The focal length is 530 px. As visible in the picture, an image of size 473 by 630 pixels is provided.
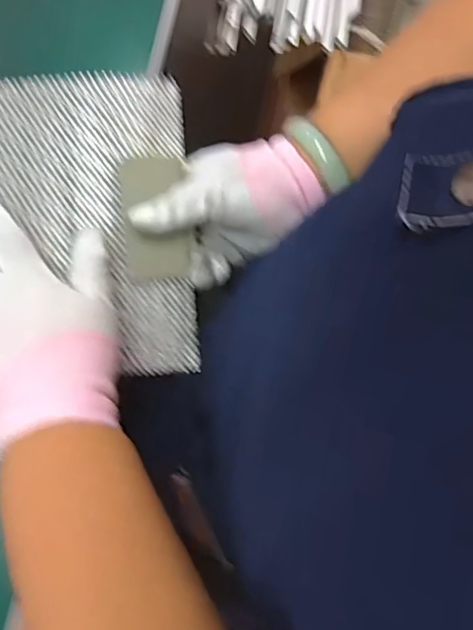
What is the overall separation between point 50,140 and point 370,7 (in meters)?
0.59

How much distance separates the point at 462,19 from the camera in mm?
299

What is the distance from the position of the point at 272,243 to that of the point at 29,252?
158 millimetres

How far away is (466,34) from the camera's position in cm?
30.0

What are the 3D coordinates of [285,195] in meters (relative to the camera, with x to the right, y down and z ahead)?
(0.031, -0.079, 0.338)

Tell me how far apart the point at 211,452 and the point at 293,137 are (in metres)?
0.21

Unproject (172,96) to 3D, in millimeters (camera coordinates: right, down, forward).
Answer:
(-47, -158, 361)

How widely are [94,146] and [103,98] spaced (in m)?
0.04

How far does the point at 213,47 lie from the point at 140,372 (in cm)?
40.3

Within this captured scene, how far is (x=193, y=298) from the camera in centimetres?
35.1

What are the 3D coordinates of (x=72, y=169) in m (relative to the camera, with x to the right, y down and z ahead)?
(-0.115, -0.102, 0.352)

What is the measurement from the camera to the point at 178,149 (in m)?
0.36

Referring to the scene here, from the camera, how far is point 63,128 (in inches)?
13.84

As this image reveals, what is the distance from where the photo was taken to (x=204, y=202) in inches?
12.78

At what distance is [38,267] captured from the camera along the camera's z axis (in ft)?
1.03

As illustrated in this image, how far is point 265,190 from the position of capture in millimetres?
331

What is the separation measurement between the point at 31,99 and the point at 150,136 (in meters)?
0.09

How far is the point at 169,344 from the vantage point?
1.130 feet
